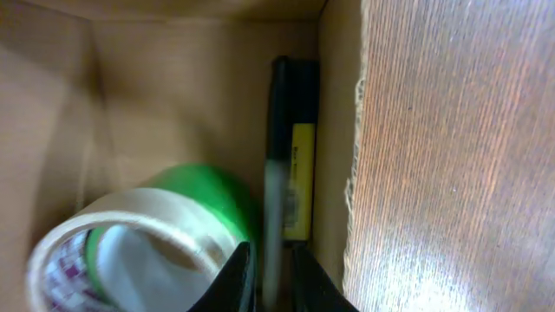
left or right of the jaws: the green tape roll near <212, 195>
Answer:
left
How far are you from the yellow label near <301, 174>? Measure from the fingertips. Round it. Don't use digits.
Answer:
seven centimetres
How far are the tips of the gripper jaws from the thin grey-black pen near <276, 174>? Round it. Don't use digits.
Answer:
seven centimetres
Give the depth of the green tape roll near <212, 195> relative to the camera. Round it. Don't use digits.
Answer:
fifteen centimetres
